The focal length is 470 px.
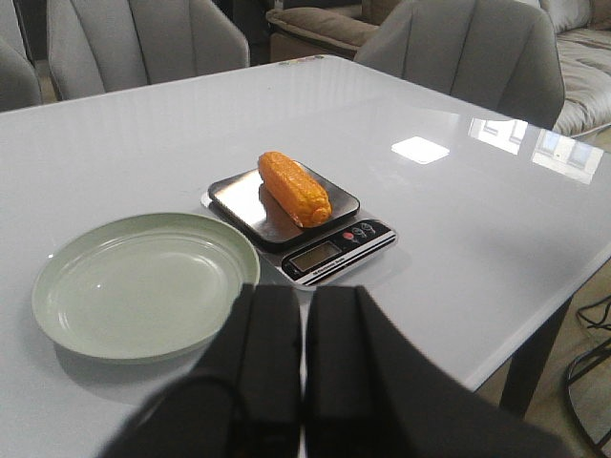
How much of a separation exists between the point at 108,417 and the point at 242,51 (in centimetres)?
103.6

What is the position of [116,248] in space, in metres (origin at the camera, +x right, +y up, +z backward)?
(-0.197, -0.043, -0.490)

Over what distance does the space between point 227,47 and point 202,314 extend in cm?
94.7

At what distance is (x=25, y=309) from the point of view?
42.7 cm

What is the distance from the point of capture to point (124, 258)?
481 millimetres

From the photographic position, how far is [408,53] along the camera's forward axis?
116.2cm

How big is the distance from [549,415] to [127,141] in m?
1.264

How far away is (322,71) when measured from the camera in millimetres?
1074

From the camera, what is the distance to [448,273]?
1.666 feet

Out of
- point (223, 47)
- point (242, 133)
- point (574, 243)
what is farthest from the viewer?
point (223, 47)

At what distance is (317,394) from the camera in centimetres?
7.8

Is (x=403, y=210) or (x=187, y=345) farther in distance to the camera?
(x=403, y=210)

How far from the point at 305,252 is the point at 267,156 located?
134 mm

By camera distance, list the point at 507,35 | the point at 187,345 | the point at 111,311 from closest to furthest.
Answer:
the point at 187,345 < the point at 111,311 < the point at 507,35

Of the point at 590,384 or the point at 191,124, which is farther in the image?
the point at 590,384

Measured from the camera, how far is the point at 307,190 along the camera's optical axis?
48.3cm

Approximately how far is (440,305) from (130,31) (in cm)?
105.1

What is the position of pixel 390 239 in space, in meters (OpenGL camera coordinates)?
(0.093, -0.035, -0.512)

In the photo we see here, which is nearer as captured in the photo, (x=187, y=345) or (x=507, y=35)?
(x=187, y=345)

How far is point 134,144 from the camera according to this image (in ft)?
2.364

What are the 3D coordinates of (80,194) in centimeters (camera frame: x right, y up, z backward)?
(-28.6, 1.7, -59.7)

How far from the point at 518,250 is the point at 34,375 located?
0.502 meters

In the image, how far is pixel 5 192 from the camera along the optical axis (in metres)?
0.592
